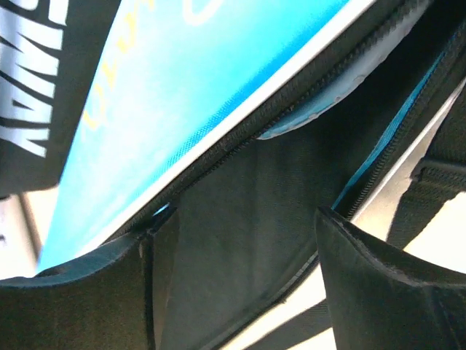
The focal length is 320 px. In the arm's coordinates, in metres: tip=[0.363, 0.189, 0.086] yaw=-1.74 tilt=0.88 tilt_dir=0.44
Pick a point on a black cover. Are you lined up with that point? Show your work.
Black cover: pixel (18, 54)
Where the gripper would land if it went straight down: (285, 195)
Offset right in the image ≈ -0.207 m
Offset up in the image ≈ 0.089 m
Image right, in the arm's axes = (cos(yaw), sin(yaw)) = (cos(-1.74), sin(-1.74)) = (-0.168, -0.986)
Image up, in the arm's axes = (-sin(yaw), cos(yaw)) = (0.986, -0.168)
Move = offset right * image right + offset up * image up = -0.207 * (-0.168, -0.986) + 0.089 * (0.986, -0.168) = (0.123, 0.189) m
New position = tip + move = (0.363, 0.189) + (0.123, 0.189) = (0.486, 0.378) m
Length of the move = sqrt(0.123^2 + 0.189^2) = 0.225 m
Lined up (within 0.02 m)? 0.225 >= 0.02, so no
